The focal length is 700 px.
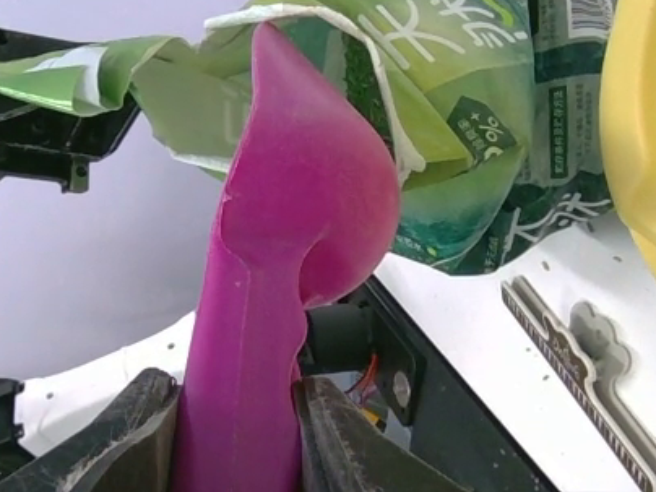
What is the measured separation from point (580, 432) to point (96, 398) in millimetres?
391

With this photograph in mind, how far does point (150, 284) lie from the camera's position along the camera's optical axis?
87.9 cm

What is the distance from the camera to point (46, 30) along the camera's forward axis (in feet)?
2.385

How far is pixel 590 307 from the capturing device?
368 mm

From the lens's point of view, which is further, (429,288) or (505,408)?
(429,288)

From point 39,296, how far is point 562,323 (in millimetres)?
662

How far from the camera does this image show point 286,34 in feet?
0.748

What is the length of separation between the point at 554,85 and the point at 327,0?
0.109 metres

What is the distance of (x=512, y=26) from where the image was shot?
0.844 ft

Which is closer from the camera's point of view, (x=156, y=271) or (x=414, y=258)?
(x=414, y=258)

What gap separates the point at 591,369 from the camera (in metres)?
0.348

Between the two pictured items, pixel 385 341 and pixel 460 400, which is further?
pixel 385 341

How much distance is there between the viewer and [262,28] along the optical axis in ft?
0.681

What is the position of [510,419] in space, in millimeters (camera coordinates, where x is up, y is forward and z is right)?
(-108, 444, 112)

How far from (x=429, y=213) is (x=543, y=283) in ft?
0.517

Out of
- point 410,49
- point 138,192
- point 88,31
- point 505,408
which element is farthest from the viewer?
point 138,192

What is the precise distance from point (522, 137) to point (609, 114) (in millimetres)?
54

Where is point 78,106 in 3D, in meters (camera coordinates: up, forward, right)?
(0.050, 0.243, -0.088)

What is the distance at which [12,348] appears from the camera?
2.799 ft

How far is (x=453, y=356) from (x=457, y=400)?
0.031 m

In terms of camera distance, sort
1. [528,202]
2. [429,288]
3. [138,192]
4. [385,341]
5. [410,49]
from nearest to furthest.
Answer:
1. [410,49]
2. [528,202]
3. [429,288]
4. [385,341]
5. [138,192]

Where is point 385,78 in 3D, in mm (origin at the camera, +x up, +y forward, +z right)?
(50, 215, 17)

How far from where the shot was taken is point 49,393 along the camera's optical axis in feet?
1.943
